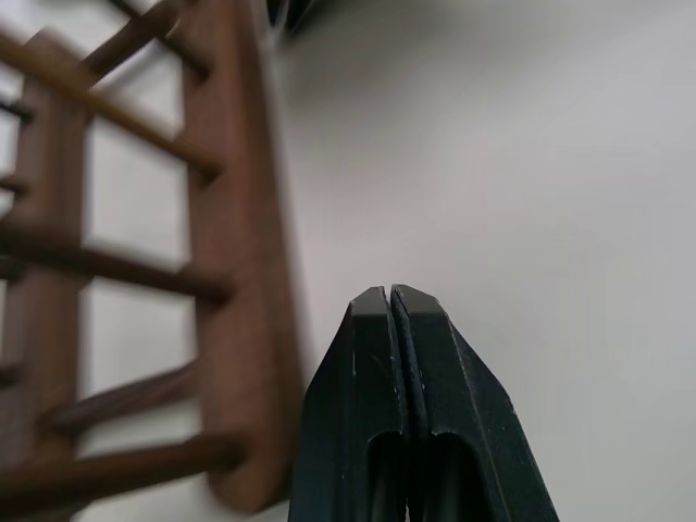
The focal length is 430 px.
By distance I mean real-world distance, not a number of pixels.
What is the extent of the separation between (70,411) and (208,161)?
8.3cm

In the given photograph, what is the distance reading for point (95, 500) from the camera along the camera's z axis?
73 millimetres

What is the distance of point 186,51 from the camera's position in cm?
13.5

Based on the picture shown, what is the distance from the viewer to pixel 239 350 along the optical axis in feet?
0.339

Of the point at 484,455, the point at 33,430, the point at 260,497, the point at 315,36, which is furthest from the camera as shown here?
the point at 315,36

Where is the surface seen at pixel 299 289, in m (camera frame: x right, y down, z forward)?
(-0.015, 0.007, 0.127)

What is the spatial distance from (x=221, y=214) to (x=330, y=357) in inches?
2.46

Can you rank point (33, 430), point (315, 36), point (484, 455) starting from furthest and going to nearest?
point (315, 36), point (33, 430), point (484, 455)

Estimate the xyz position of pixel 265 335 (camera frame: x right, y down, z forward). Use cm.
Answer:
(-2.1, 1.7, 10.5)

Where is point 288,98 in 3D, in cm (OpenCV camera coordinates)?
(-2.3, -6.3, 15.8)

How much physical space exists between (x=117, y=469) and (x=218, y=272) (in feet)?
0.167

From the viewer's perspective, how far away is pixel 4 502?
64 mm

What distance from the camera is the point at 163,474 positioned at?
8.0 cm

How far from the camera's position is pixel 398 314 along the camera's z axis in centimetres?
8.0

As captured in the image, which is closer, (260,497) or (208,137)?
(260,497)

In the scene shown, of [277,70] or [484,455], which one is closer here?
[484,455]

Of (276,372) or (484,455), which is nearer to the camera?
(484,455)

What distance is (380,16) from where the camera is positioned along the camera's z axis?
5.90 inches

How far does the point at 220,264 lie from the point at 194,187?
0.027 metres

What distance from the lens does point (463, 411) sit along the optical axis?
0.061 m

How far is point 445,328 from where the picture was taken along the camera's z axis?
2.92 inches

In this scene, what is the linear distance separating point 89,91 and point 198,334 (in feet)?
0.215

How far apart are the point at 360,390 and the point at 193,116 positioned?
0.354 ft
